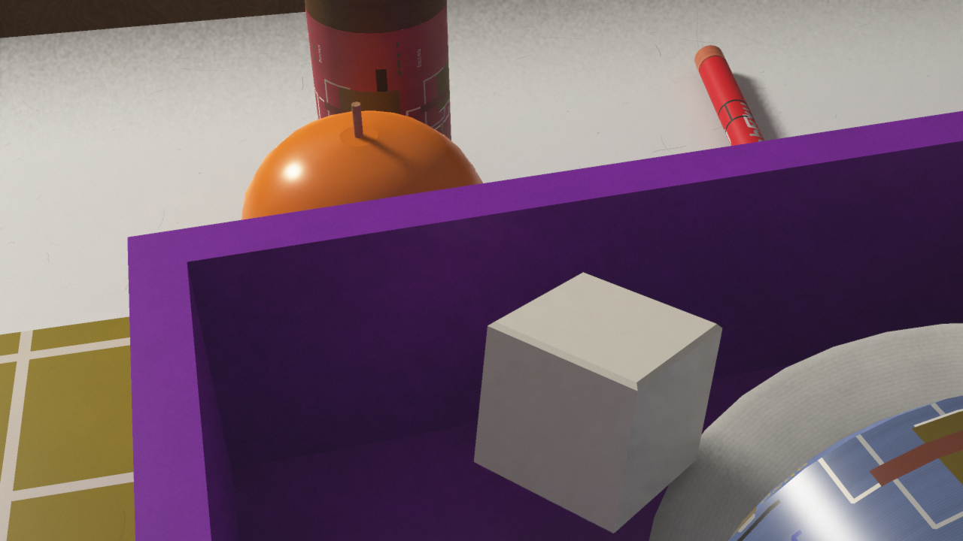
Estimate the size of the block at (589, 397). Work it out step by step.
Real size ≈ 4.7 cm
Edge pixels: (550, 501), (631, 291)
Size in pixels = sqrt((631 - 550)^2 + (501 - 291)^2) = 225 px
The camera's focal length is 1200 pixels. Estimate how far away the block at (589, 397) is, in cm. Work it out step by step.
Distance from the camera = focal length * real size / size in pixels = 1200 * 4.7 / 225 = 25.1 cm
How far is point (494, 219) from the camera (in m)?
0.293
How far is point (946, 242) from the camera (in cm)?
33.7
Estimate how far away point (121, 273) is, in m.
0.396
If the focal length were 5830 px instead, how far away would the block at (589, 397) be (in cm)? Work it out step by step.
Distance from the camera = focal length * real size / size in pixels = 5830 * 4.7 / 225 = 121.8 cm
